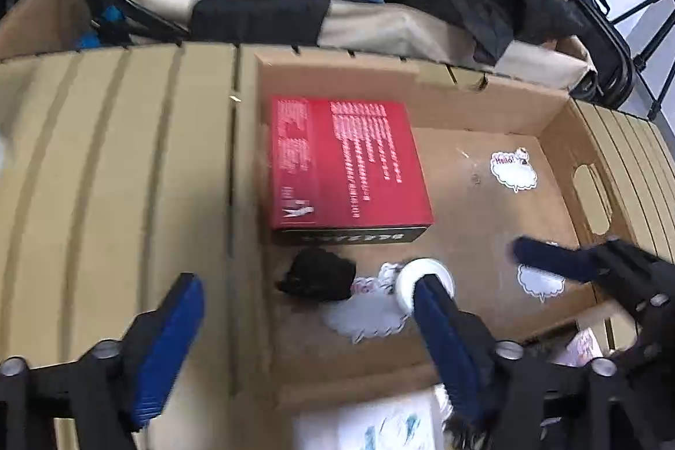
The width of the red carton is 10.4 centimeters.
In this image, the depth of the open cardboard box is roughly 27.0 centimeters.
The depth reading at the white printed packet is 14.6 centimeters.
